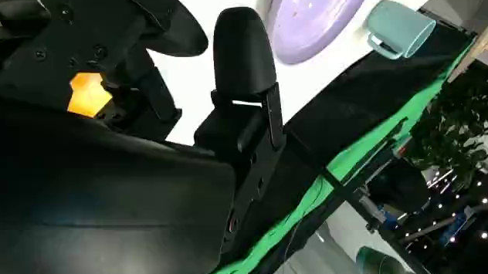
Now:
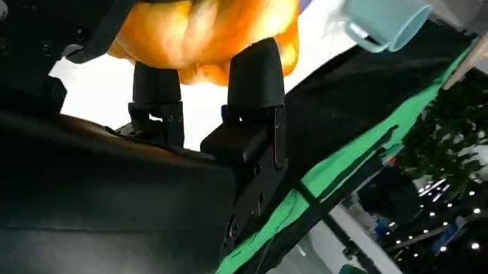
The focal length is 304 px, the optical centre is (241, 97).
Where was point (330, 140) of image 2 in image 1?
[349, 132]
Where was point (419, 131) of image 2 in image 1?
[425, 123]
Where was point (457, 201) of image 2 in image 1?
[464, 192]
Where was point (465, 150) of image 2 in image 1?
[470, 141]
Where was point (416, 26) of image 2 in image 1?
[424, 37]
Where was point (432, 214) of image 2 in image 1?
[439, 205]
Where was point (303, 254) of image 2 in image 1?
[321, 240]
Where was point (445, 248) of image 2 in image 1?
[453, 238]
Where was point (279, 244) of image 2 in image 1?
[306, 226]
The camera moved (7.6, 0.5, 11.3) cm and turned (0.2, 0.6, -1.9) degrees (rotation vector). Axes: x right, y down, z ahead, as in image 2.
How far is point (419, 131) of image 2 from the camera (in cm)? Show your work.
Same point in image 1: (425, 123)
Lens distortion: small
With the camera's turn undone = (425, 123) rotated by (-0.2, -0.6, 1.9) degrees = (420, 130)
Parallax in x = 420 - 419 = 1 px, too small to triangulate
Depth by eye ≈ 316.0 cm
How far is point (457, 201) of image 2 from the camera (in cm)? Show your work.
Same point in image 1: (464, 192)
Lens distortion: small
With the camera's turn undone = (464, 192) rotated by (-0.2, -0.6, 1.9) degrees = (456, 200)
Parallax in x = 456 - 457 = -1 px, too small to triangulate
Depth by eye ≈ 404.7 cm
